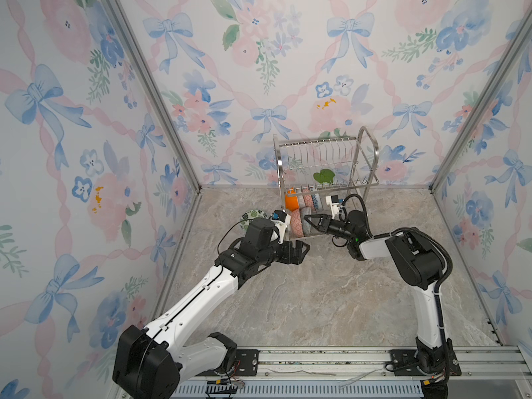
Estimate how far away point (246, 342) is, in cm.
79.5
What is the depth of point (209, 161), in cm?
115.6
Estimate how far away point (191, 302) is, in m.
0.47
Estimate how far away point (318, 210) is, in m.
1.06
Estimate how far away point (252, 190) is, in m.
1.22
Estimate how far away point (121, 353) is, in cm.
40.8
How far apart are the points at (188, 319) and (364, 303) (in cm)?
62.1
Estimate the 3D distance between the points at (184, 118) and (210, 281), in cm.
76.1
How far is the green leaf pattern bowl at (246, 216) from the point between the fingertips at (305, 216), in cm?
27.9
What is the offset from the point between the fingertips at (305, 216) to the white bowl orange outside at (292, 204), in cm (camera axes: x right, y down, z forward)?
-5.0, -4.9, 7.5
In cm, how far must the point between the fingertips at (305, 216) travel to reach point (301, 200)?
9.5
